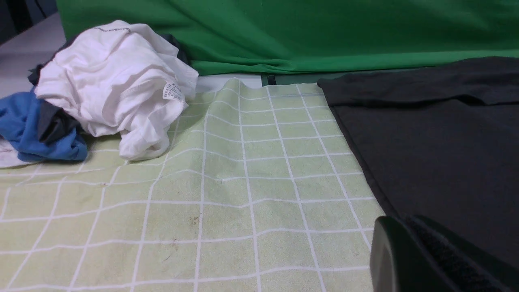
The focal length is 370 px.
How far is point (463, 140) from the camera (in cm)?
43.7
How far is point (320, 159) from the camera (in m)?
0.413
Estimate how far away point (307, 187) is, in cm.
37.1
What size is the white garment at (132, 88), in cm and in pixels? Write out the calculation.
True size ≈ 16.8 cm
Edge pixels: (70, 45), (175, 119)
Size in pixels = √((175 − 70)² + (119 − 45)²) = 128 px
